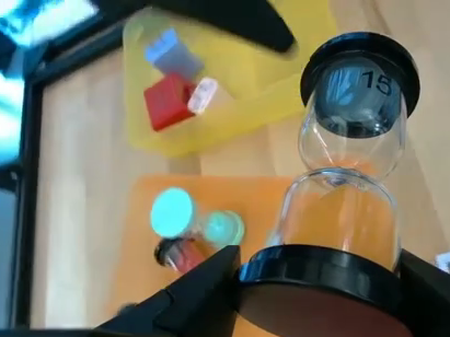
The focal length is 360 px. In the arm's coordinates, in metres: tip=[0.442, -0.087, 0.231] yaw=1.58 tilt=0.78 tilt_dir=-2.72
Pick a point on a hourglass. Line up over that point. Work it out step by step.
Hourglass: pixel (346, 186)
Going straight down, the gripper lands at: (310, 262)
Offset right in the picture ≈ 0.016 m
Offset up in the picture ≈ 0.016 m
Picture right, in the arm's axes = (cos(yaw), sin(yaw)) = (cos(1.58), sin(1.58)) = (-0.009, 1.000)
Picture up, in the arm's axes = (-sin(yaw), cos(yaw)) = (-1.000, -0.009)
Move = offset right × picture right + offset up × picture up = 0.016 × (-0.009, 1.000) + 0.016 × (-1.000, -0.009) = (-0.016, 0.016) m
Target = tip + move = (0.442, -0.087) + (-0.016, 0.016) = (0.426, -0.071) m
Distance to move = √((-0.016)² + 0.016²) = 0.023 m
Lined up before moving (within 0.02 m)? 0.023 ≥ 0.02, so no
